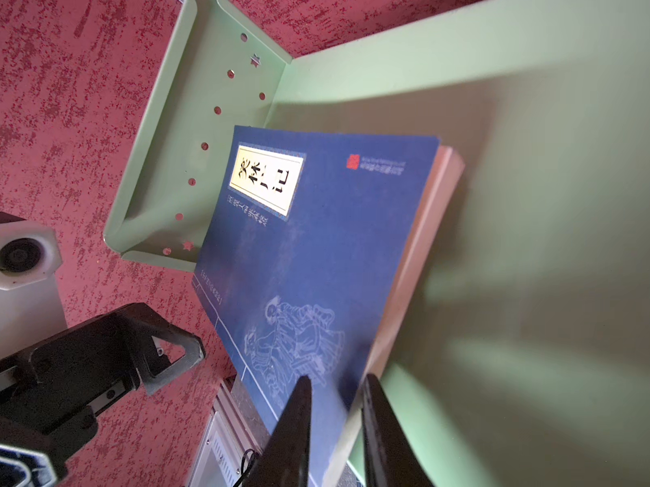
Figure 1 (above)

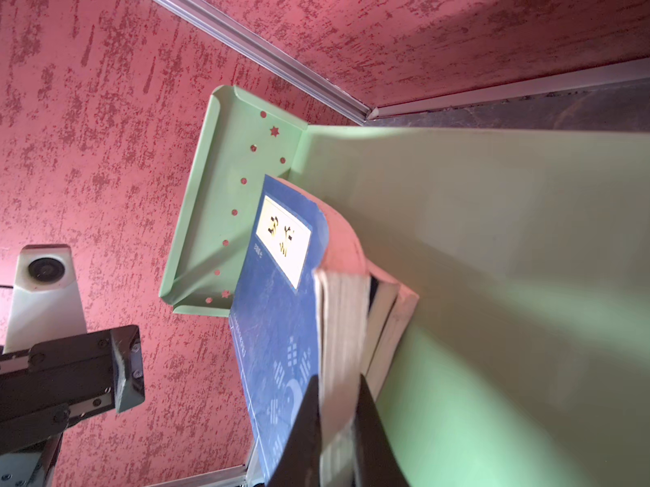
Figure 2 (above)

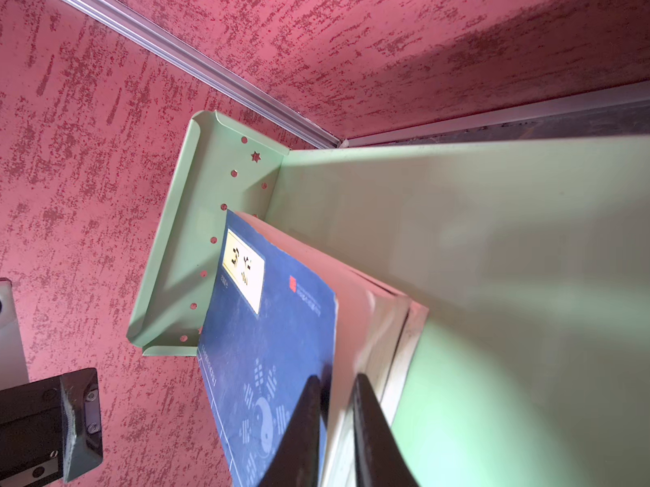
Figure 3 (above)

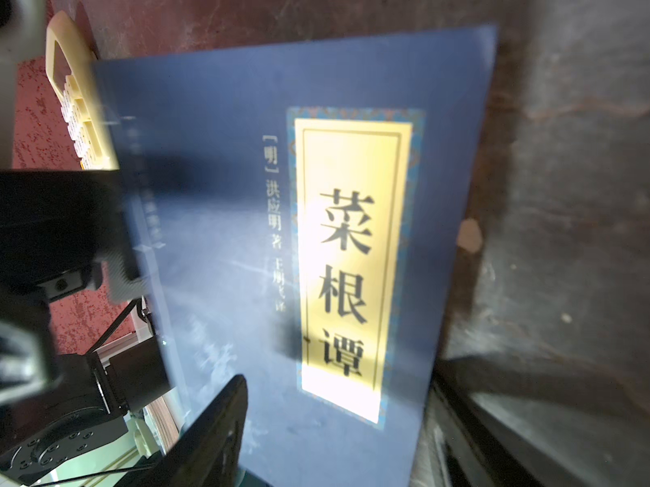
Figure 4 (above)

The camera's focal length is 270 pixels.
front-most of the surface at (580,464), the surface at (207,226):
the surface at (580,464)
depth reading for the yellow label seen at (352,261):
8.0cm
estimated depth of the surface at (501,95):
5.9cm
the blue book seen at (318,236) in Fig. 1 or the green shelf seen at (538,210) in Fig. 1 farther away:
the blue book
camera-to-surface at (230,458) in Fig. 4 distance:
8.5cm
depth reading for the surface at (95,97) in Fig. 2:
47.9cm
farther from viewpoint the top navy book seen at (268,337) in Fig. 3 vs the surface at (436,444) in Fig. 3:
the top navy book seen at (268,337) in Fig. 3
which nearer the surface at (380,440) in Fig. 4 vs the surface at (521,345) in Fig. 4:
the surface at (521,345) in Fig. 4
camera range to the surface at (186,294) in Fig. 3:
25.1cm
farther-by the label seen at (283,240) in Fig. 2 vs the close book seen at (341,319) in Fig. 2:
9.5cm
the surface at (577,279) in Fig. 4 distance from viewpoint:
6.0cm
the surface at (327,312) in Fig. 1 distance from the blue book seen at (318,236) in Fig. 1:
3.1cm
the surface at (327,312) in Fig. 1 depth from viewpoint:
10.9cm
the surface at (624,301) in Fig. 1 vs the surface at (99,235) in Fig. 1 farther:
the surface at (99,235) in Fig. 1
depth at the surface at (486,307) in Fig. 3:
10.2cm
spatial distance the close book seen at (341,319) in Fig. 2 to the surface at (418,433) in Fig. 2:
7.3cm
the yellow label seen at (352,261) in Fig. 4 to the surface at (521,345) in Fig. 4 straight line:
5.0cm
